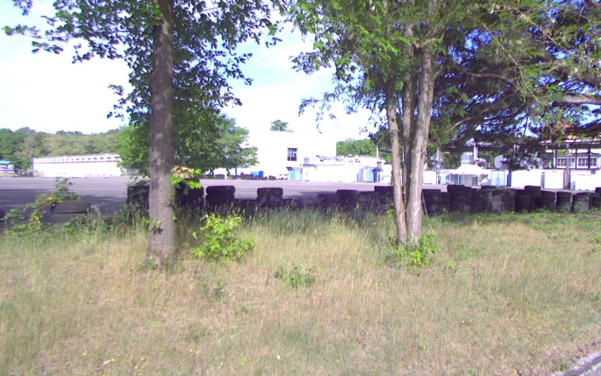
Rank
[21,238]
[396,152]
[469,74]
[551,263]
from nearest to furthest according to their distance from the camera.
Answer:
1. [551,263]
2. [396,152]
3. [21,238]
4. [469,74]

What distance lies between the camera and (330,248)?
25.3 ft

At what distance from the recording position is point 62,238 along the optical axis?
26.5 ft

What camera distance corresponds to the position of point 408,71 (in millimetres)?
7412

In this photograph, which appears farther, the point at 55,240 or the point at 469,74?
the point at 469,74

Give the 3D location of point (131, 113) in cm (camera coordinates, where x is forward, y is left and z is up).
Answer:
(724, 242, 103)

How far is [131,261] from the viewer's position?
602 cm

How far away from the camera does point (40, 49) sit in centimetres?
590

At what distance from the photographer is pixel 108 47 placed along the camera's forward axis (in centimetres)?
591

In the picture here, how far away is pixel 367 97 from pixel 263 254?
11.1 feet

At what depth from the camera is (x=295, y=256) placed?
6980mm

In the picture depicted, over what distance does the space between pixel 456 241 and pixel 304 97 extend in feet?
11.6

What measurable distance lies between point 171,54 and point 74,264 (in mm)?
2745

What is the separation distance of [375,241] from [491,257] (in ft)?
5.63

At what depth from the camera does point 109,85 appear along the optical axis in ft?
24.0

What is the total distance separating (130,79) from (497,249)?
19.2 ft

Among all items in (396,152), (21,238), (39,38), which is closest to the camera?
(39,38)

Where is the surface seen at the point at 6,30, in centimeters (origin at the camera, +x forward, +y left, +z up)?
(505, 292, 152)

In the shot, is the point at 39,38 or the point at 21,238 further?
the point at 21,238

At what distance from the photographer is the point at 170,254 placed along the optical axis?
6.49 meters

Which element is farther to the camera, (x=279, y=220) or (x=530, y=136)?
(x=530, y=136)

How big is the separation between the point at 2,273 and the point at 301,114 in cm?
452

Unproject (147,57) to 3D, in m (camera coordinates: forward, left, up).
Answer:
(6.02, 1.83, 1.50)
